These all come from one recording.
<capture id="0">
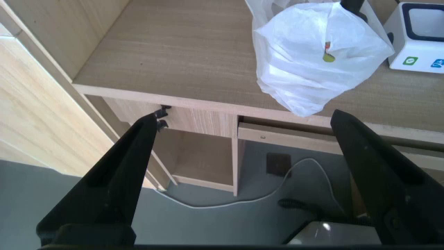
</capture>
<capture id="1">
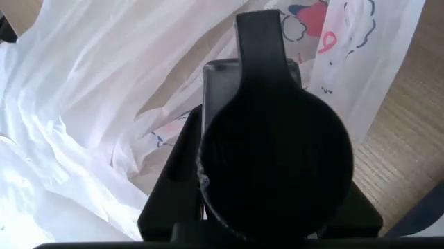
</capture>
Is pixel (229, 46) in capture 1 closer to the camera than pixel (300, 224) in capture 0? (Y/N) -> Y.
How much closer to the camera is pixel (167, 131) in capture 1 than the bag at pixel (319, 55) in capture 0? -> 5.2 centimetres.
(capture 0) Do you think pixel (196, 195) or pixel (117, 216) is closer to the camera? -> Pixel (117, 216).
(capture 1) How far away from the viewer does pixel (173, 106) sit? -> Roughly 20.6 centimetres.
